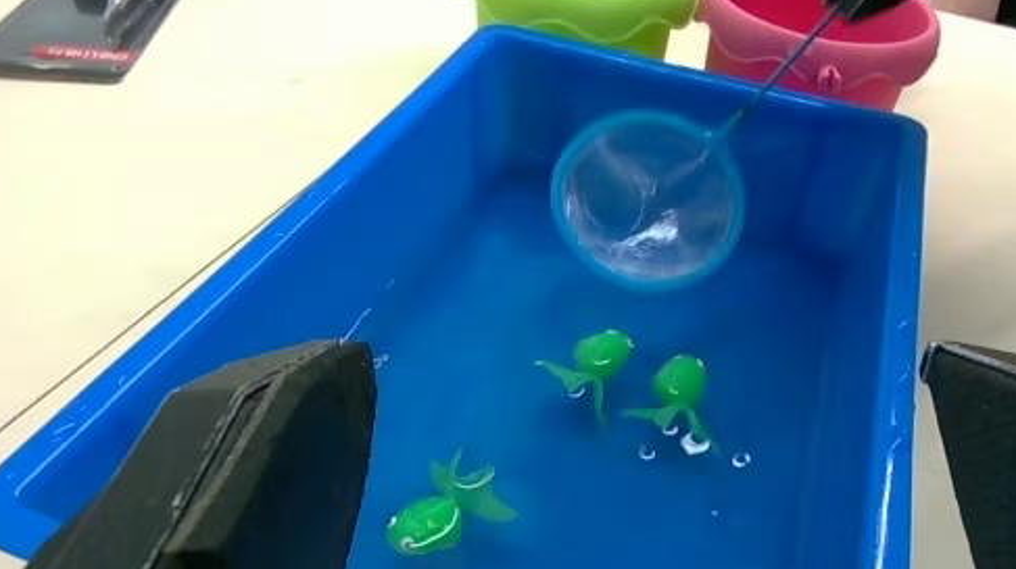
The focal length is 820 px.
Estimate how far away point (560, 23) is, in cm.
35.6
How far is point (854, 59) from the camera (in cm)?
34.2
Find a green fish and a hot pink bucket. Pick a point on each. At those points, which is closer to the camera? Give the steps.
Green fish: at (430, 524), depth ≈ 23.6 cm
Hot pink bucket: at (833, 65), depth ≈ 34.2 cm
Compare the depths: 23.6 < 34.2
Closer to the camera: green fish
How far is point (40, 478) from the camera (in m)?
0.18
